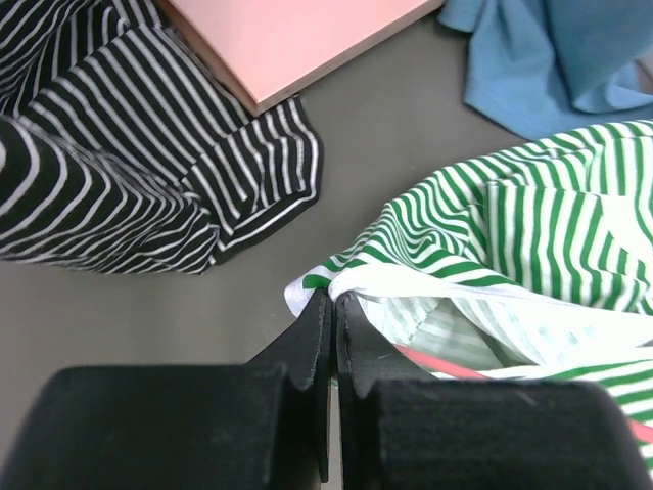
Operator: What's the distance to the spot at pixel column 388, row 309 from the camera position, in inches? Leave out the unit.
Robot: 8.0
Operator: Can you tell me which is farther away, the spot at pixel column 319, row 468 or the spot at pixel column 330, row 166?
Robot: spot at pixel column 330, row 166
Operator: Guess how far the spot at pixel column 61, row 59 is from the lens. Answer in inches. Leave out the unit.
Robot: 8.7
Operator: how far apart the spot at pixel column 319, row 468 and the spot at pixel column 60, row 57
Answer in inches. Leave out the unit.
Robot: 10.0
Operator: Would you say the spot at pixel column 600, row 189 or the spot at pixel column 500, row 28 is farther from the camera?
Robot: spot at pixel column 500, row 28
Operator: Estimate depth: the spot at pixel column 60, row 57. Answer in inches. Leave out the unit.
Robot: 8.7
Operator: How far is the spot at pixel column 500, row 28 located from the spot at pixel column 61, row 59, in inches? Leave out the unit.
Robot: 11.4
